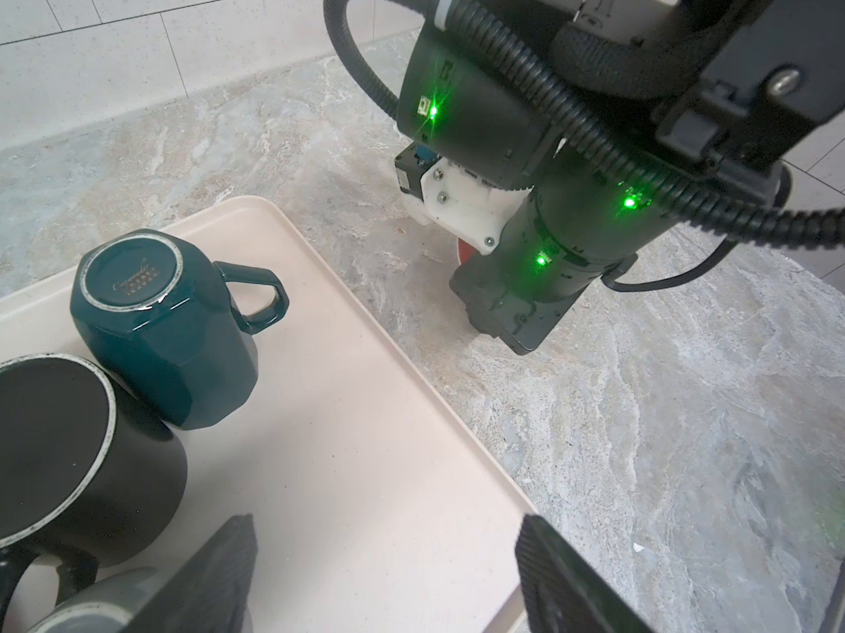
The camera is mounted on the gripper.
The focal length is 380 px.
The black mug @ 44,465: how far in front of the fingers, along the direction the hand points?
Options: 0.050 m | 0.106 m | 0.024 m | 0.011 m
0.050 m
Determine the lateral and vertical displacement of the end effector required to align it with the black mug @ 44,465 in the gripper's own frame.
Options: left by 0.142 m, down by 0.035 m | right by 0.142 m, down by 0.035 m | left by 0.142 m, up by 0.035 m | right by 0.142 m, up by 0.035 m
left by 0.142 m, down by 0.035 m
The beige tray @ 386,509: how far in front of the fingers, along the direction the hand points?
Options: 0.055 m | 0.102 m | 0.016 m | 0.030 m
0.102 m
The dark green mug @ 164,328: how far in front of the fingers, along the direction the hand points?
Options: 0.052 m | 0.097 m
0.097 m
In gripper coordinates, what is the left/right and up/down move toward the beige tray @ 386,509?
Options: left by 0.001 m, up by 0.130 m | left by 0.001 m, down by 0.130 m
left by 0.001 m, down by 0.130 m
